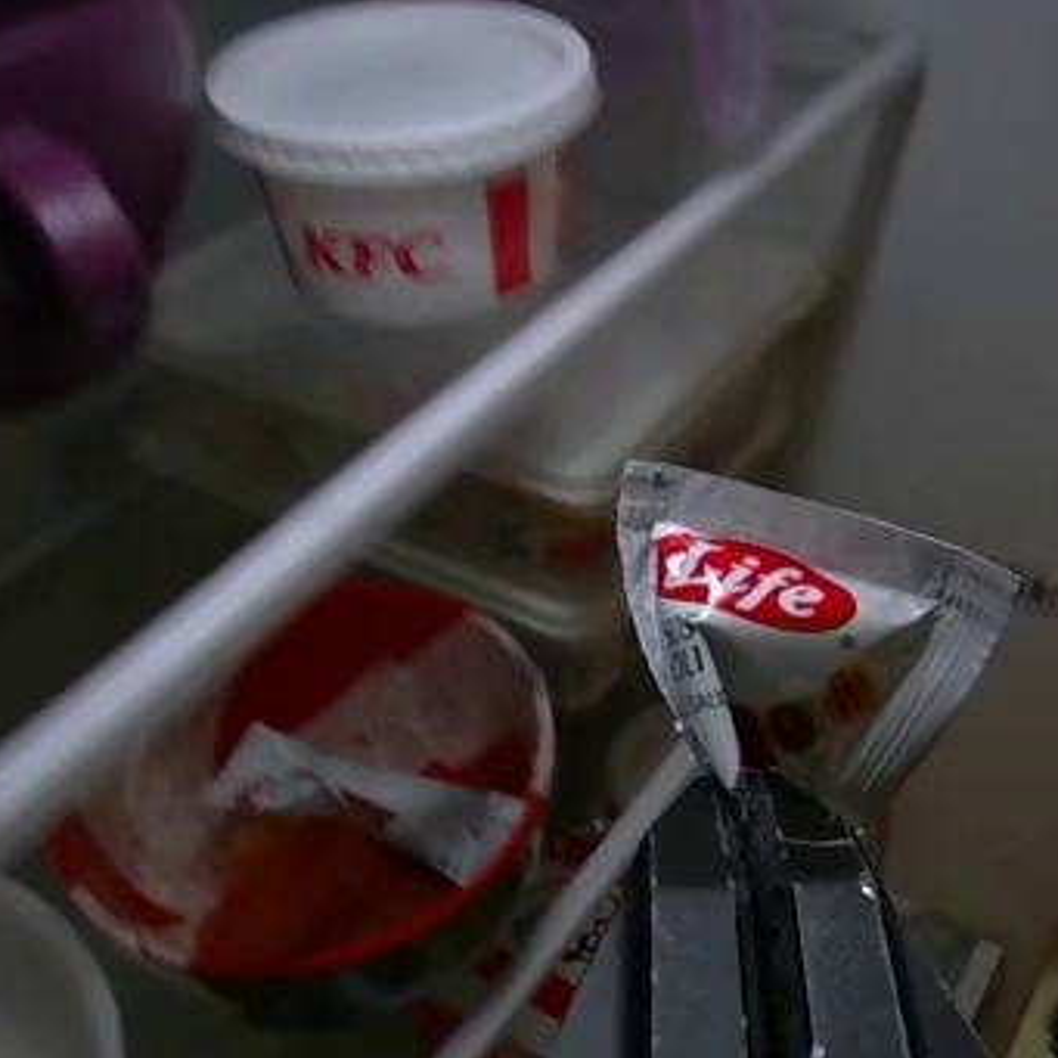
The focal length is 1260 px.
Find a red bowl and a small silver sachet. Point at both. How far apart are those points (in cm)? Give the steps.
Red bowl: at (308, 823), depth ~ 28.2 cm
Small silver sachet: at (802, 643), depth ~ 11.8 cm
Offset across the image ~ 10.1 cm
Depth offset = 28.2 - 11.8 = 16.4 cm
Distance = sqrt(offset across the image**2 + depth offset**2) = sqrt(10.1**2 + 16.4**2) = 19.3 cm
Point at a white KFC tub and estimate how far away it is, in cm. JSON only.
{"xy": [404, 144], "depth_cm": 18.9}
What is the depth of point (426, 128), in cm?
19.1
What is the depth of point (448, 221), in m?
0.20
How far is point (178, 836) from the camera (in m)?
0.27
